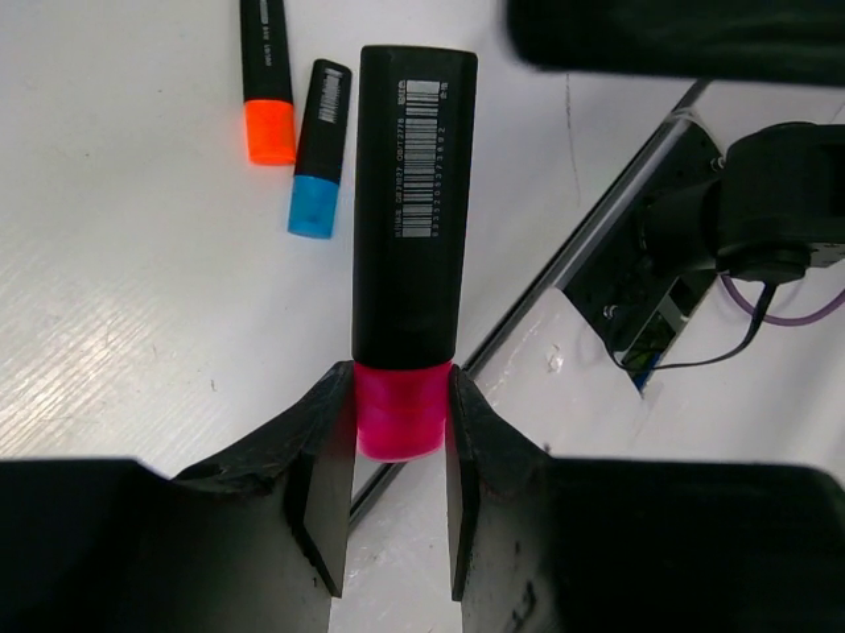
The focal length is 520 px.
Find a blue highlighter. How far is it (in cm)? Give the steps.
Position in the image: (321, 137)
Edges: (309, 236), (332, 62)
Span in pixels = sqrt((332 - 309)^2 + (236 - 62)^2) = 176 px
Real span: about 10.5 cm
Depth = focal length * real span / span in pixels = 520 * 10.5 / 176 = 31.0 cm
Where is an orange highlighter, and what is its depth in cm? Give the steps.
Position in the image: (268, 92)
Edges: (242, 84), (291, 80)
Span in pixels = sqrt((291 - 242)^2 + (84 - 80)^2) = 49 px
Real span: about 2.7 cm
Depth = focal length * real span / span in pixels = 520 * 2.7 / 49 = 28.7 cm
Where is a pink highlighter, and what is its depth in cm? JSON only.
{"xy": [417, 91], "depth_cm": 10.3}
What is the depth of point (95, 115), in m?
0.27
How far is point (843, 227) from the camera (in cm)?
27.5
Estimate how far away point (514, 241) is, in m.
0.37
